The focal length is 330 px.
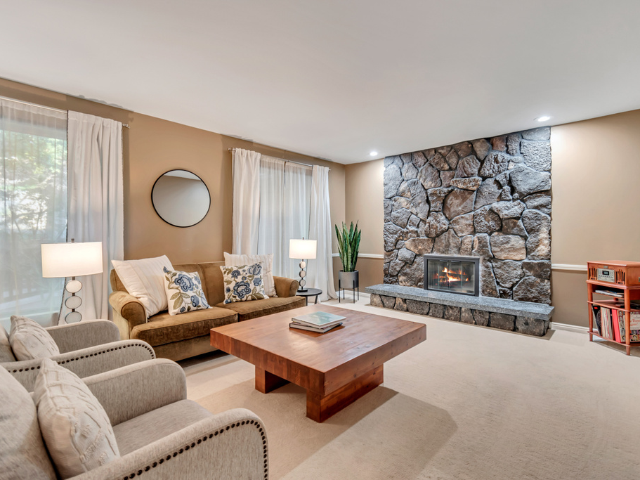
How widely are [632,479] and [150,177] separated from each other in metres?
4.44

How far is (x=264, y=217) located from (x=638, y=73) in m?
4.20

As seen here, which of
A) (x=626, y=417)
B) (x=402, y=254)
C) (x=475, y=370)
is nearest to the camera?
(x=626, y=417)

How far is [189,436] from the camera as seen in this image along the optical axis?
0.96 metres

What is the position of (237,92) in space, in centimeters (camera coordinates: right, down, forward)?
(-75, -136, 307)

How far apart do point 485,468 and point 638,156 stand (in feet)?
12.3

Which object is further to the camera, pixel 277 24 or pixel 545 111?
pixel 545 111

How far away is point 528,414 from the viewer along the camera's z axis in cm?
211

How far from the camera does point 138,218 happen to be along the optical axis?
369 centimetres

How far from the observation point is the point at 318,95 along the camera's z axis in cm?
314

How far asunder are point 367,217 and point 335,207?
0.62 metres

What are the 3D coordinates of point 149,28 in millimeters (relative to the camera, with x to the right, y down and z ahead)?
(-1083, -1347, 2140)

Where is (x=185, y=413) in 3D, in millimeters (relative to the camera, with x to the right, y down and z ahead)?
(-574, 741, 1433)

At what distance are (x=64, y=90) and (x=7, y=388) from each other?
3.25 meters

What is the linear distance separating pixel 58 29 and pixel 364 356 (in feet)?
9.23

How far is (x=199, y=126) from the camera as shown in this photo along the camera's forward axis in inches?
160

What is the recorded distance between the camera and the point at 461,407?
222cm

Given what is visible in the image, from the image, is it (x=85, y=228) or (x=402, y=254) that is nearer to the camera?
(x=85, y=228)

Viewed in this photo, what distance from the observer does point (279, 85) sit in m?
2.92

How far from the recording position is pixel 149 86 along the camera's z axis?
2965mm

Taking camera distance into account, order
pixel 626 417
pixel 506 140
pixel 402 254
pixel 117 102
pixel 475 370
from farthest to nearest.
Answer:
pixel 402 254, pixel 506 140, pixel 117 102, pixel 475 370, pixel 626 417

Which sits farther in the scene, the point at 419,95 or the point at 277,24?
the point at 419,95

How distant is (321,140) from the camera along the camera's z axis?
4653 mm
